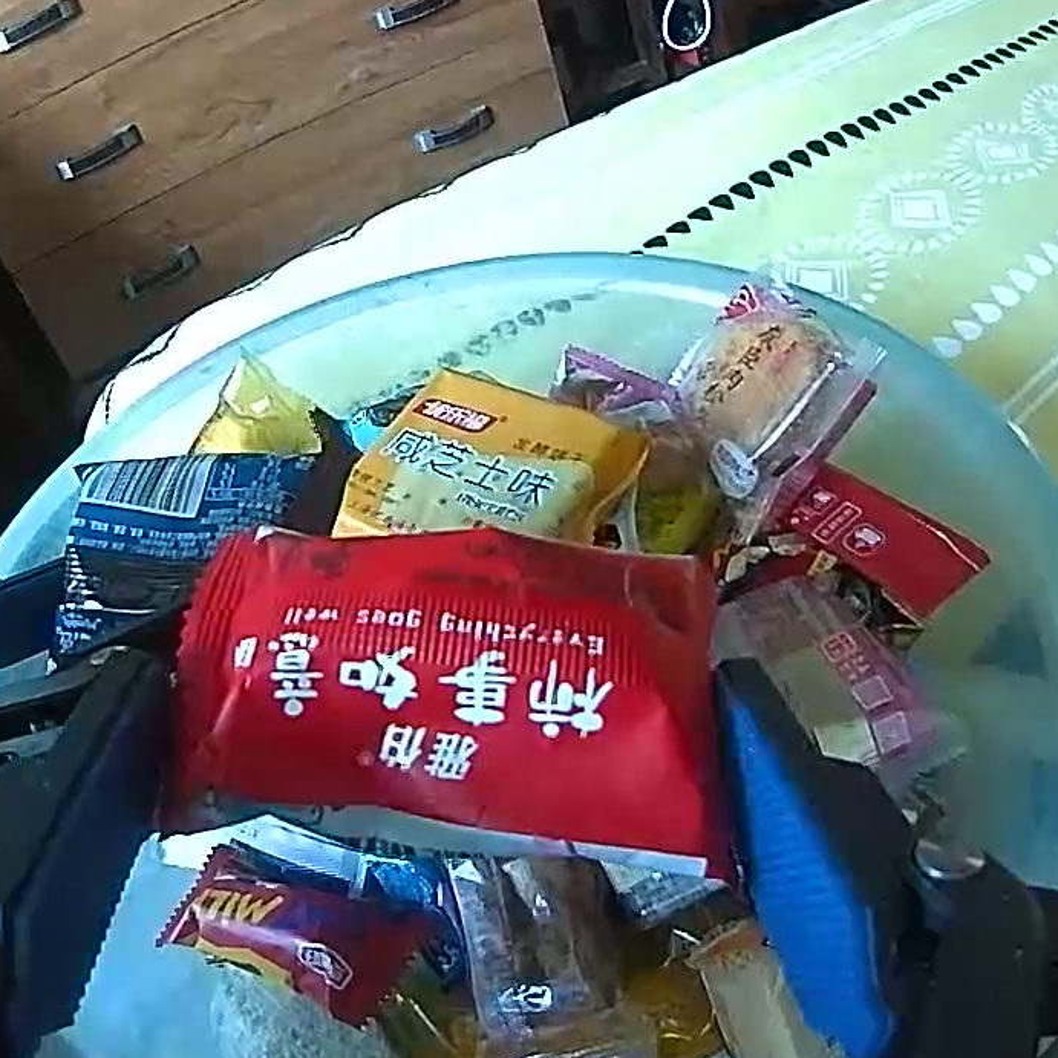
**Tap the red snack packet @ x=437, y=682 on its right side, camera view. Does the red snack packet @ x=437, y=682 end up closer or farther, relative to the blue packet @ x=169, y=529?**
closer

**In the camera view, does sliding the red snack packet @ x=437, y=682 toward the blue packet @ x=169, y=529 mean moving it right or left?**
left

**Suppose the red snack packet @ x=437, y=682 and the blue packet @ x=169, y=529 were aligned directly in front of the lens, one behind the other. Which would be hidden, the red snack packet @ x=437, y=682 or the blue packet @ x=169, y=529?**
the blue packet

**Suppose the picture is rotated 270 degrees counterclockwise. Is the bowl @ x=1034, y=483 then in the bottom or top half?**
bottom

**If a depth map placed the red snack packet @ x=437, y=682 at the distance where the blue packet @ x=169, y=529 really is, would the mapped distance for the red snack packet @ x=437, y=682 be too low or too high?**
too high

